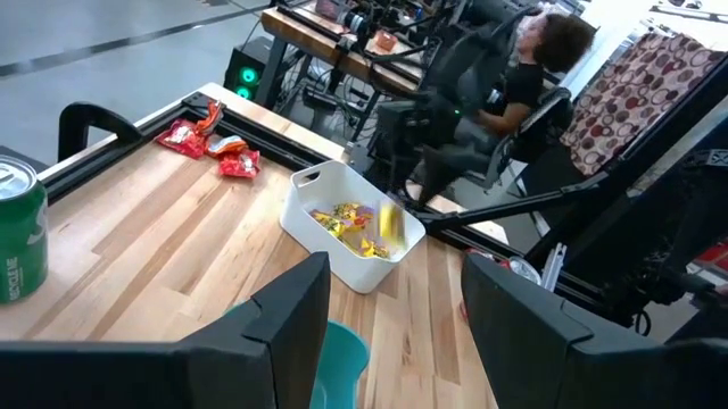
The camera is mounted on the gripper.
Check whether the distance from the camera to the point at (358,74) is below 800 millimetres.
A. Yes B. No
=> B.
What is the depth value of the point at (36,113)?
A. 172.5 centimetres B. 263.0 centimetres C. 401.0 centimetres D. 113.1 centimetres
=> A.
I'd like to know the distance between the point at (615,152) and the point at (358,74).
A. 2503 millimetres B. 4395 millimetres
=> A.
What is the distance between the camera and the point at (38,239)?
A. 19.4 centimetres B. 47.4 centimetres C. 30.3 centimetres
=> C.
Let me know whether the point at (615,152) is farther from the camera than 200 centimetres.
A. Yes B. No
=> A.
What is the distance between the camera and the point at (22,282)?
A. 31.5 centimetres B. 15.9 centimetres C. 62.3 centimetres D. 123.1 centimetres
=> A.
